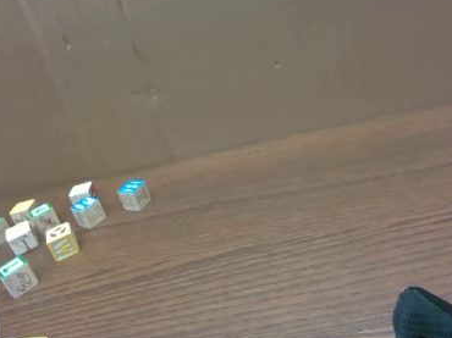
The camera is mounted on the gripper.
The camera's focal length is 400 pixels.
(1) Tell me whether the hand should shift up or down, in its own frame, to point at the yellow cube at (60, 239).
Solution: down
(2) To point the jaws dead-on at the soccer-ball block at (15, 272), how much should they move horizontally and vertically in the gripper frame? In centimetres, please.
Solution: left 21 centimetres and down 22 centimetres
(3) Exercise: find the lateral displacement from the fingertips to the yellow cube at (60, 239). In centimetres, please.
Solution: left 18 centimetres
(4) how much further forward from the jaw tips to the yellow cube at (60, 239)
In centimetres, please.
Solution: approx. 32 centimetres
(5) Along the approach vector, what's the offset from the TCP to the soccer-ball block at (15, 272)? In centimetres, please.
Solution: approx. 27 centimetres
